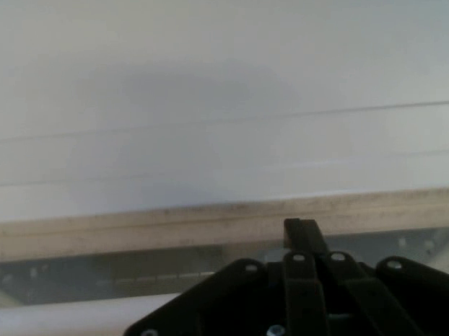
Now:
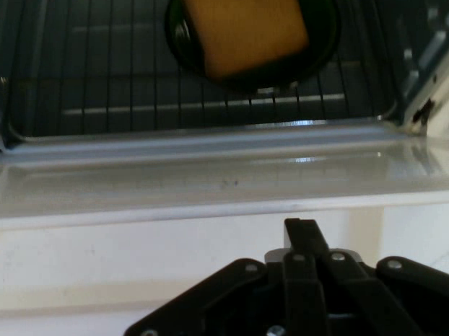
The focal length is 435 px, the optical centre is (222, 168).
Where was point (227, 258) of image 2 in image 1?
out of view
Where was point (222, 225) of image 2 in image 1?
out of view
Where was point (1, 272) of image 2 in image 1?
out of view
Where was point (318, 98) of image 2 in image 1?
hidden
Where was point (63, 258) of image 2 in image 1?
out of view
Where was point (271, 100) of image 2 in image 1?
hidden
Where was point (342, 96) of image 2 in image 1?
hidden
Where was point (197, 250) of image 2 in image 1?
out of view
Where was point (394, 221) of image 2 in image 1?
out of view
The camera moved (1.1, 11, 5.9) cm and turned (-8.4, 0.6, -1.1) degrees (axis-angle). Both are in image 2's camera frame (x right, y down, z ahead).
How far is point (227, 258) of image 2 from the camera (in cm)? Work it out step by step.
Same point in image 1: out of view, so can't triangulate
Depth by eye ≈ 41.7 cm
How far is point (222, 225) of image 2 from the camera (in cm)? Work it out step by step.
Same point in image 1: out of view, so can't triangulate
Depth by eye ≈ 43.1 cm
